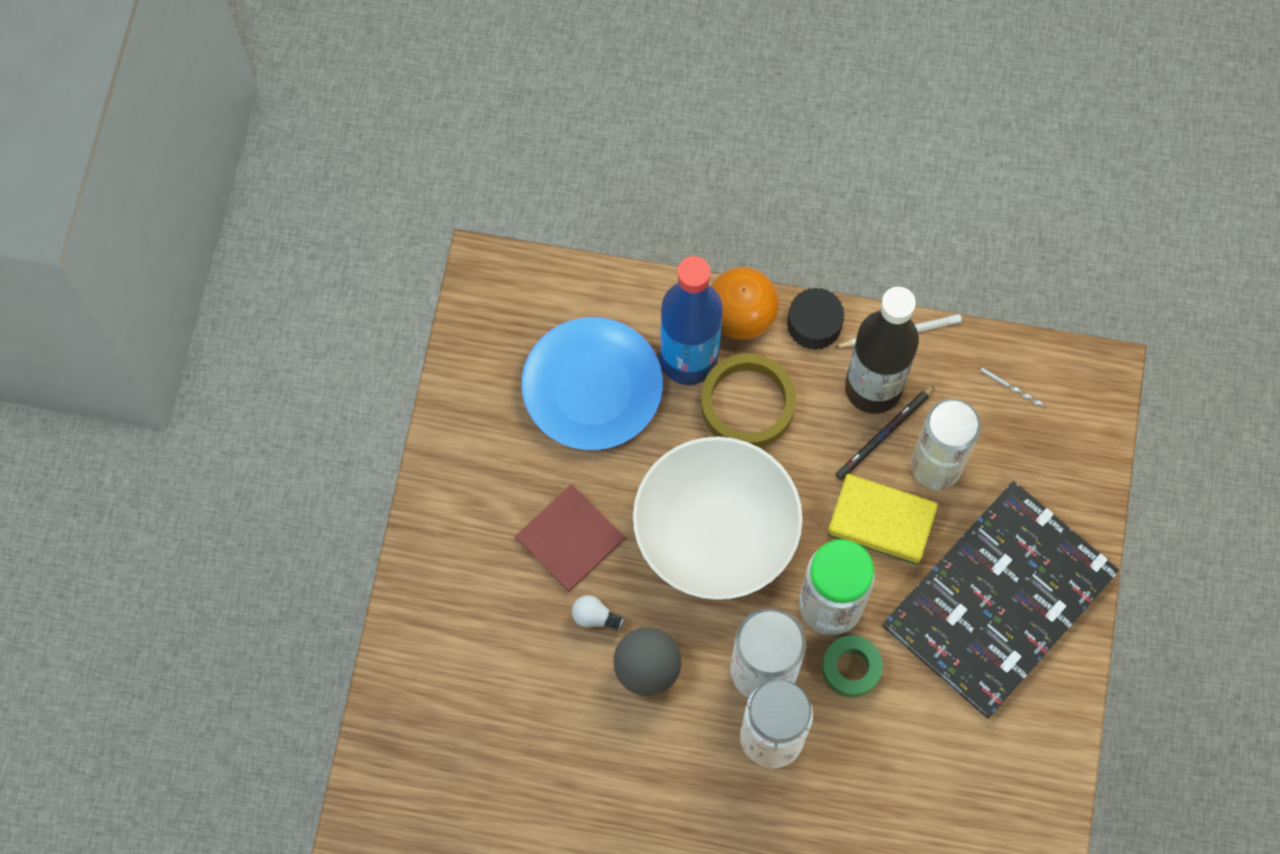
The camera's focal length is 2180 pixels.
### What's the distance between the spot at pixel (212, 347) and the cap located at (815, 318)?
1.23 m

### What's the distance between the bottle located at (690, 324) and the plate located at (592, 383)?
0.18 m

### What's the distance between the spot at pixel (948, 563) and the bulb located at (595, 614)?
0.36 m

### What's the distance between the spot at pixel (595, 366) and the spot at pixel (831, 315)?
0.25 m

### What's the distance between the spot at pixel (147, 829) and the spot at pixel (757, 254)?
1.19 m

### Could you check if the plate located at (592, 383) is closer to the camera than 4 m?
yes

### I want to know how far the spot at pixel (147, 829) is from the camera.
2.95 m

